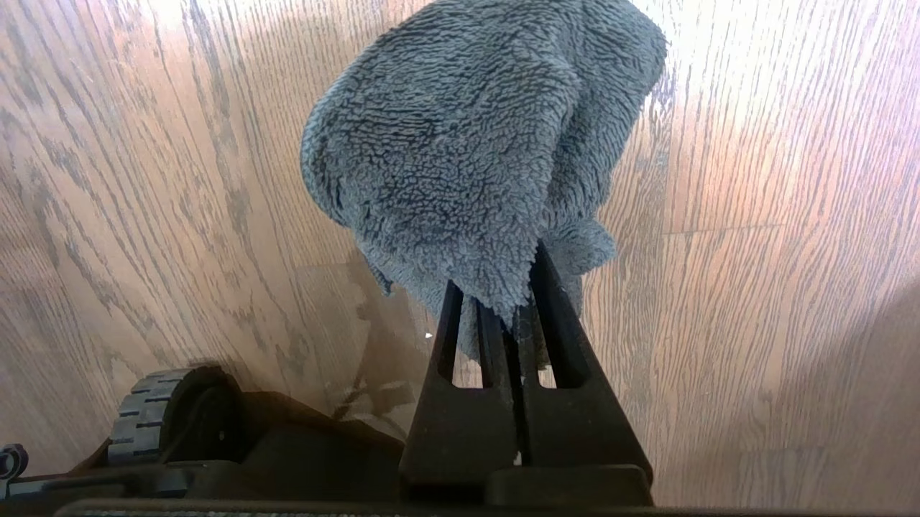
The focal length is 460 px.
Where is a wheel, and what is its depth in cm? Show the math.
Position in the image: (180, 418)
Edges: (117, 418), (239, 411)
Span in pixels = √((239 - 117)² + (418 - 411)²) = 122 px
True span ≈ 12.6 cm
Depth = focal length × true span / span in pixels = 460 × 12.6 / 122 = 47.5 cm
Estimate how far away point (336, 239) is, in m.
0.474
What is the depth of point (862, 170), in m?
0.449
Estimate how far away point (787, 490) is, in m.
0.610
